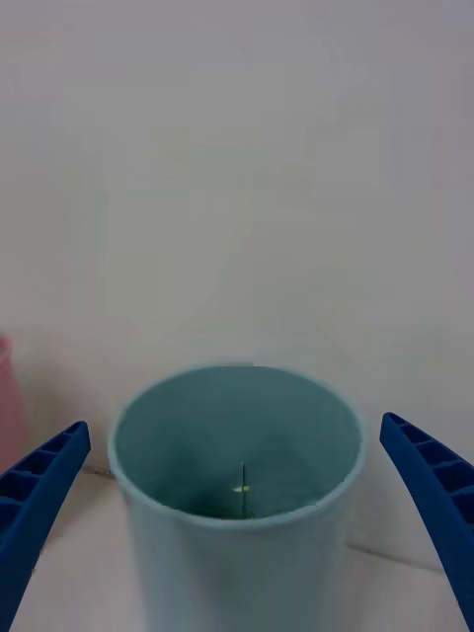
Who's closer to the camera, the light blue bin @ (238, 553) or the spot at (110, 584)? the light blue bin @ (238, 553)
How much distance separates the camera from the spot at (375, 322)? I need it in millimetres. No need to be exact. about 322 mm
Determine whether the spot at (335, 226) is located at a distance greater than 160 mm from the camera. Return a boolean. true
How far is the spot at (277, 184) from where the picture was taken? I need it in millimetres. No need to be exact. about 312 mm
